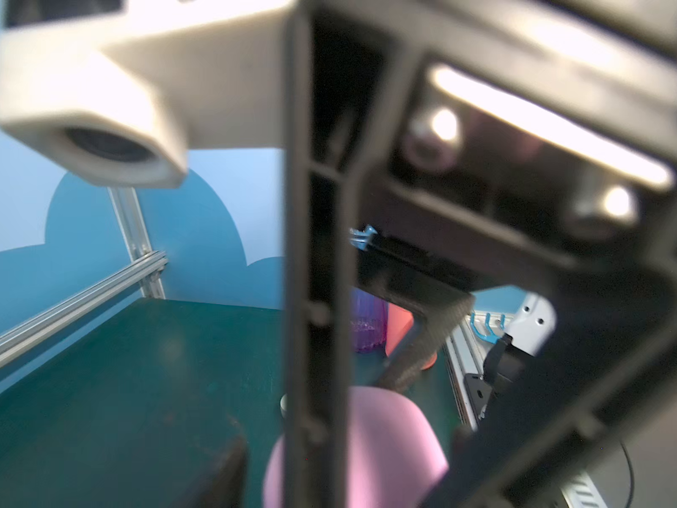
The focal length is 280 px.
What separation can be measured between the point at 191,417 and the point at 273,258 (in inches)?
13.68

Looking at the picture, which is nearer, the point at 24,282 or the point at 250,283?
the point at 24,282

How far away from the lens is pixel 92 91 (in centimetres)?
6.1

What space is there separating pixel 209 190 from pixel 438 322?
634 mm

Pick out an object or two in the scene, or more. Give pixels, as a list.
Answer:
- pink case [391, 439]

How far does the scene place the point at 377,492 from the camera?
8.0 centimetres

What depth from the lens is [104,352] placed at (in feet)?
1.720

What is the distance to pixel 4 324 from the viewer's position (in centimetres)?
44.6

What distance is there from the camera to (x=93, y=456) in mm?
349

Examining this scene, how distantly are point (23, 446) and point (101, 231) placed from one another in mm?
375

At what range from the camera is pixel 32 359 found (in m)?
0.474

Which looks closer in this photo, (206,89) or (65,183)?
(206,89)

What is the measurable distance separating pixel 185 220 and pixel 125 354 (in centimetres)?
28.6

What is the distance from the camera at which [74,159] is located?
0.078m

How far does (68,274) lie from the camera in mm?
538

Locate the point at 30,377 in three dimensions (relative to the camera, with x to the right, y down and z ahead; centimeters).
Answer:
(-51.9, 19.3, 46.7)

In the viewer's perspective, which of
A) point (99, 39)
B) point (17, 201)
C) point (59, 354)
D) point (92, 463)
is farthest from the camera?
point (59, 354)

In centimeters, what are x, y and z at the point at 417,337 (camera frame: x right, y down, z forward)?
(3.0, 3.0, 10.4)
